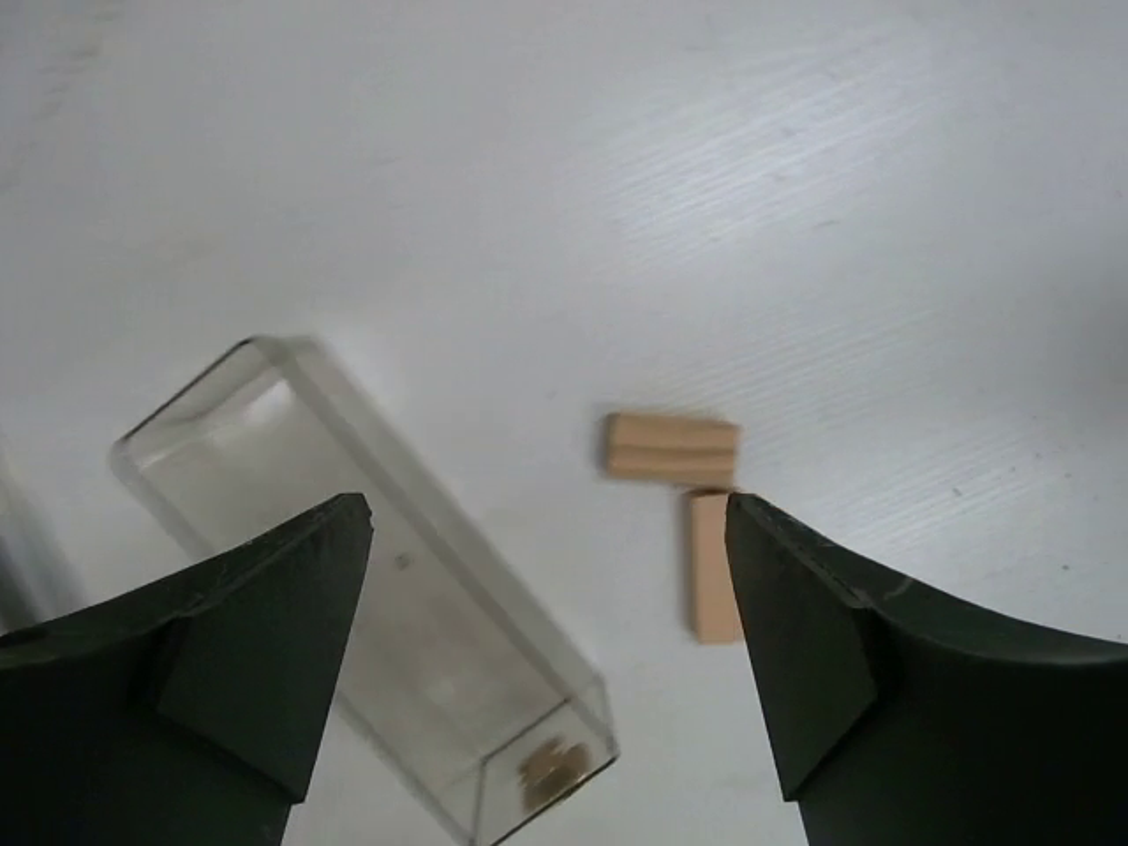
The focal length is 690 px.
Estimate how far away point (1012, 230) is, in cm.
31.9
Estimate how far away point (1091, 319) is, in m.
0.328
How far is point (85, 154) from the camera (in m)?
0.299
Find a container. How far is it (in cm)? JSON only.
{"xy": [464, 682], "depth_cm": 34.7}
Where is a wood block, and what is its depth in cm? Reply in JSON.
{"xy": [682, 450], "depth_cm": 31.7}
